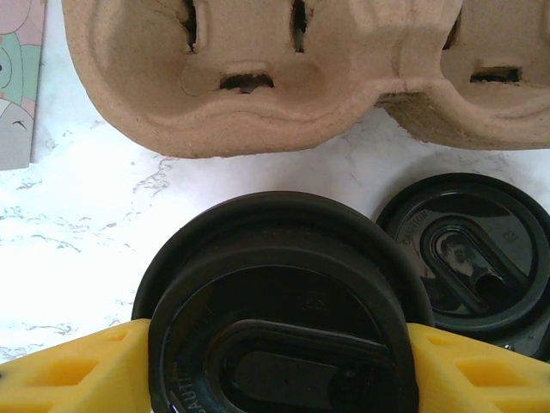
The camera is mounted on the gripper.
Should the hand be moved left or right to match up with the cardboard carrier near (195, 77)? left
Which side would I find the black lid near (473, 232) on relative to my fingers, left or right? right
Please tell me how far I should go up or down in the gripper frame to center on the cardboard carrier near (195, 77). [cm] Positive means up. 6.0
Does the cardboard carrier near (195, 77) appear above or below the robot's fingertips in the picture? above
